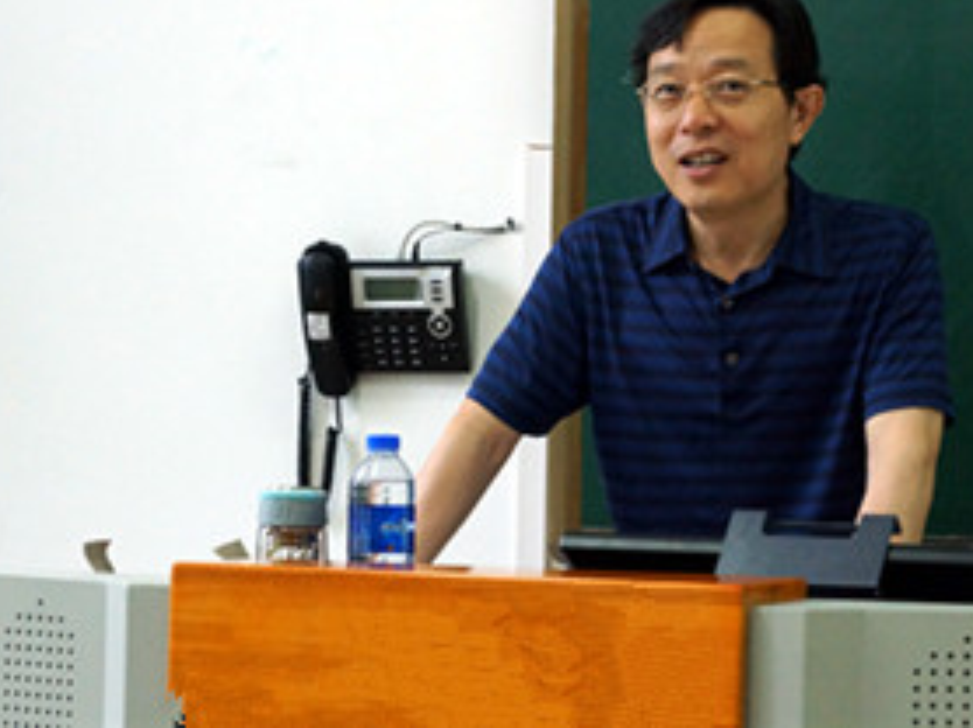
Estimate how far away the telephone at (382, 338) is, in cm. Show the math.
Opposite edges: (326, 240), (326, 490)
Actual span across the line of sight ≈ 30.0 cm
Apparent span = 490 - 240 = 250 px
Focal length ≈ 3160 px
Depth = focal length · actual span / apparent span = 3160 · 30.0 / 250 = 379.2 cm
